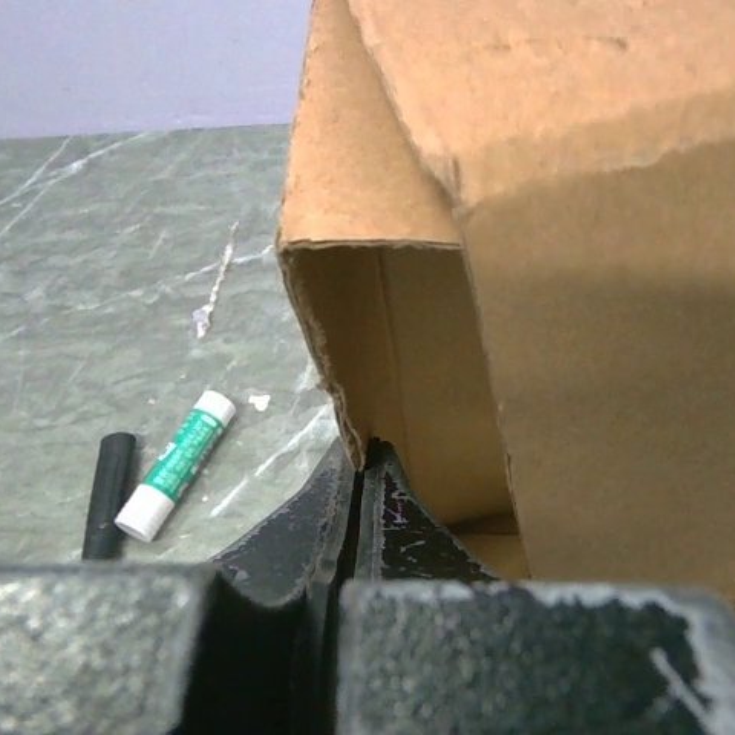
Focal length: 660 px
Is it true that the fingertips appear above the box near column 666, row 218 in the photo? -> No.
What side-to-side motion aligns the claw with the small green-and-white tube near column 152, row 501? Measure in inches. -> 4.4 in left.
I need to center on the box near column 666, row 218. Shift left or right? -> Right.
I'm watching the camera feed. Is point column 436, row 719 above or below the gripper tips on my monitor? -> Below.
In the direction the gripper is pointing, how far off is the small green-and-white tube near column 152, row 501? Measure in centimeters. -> 7.0 cm.
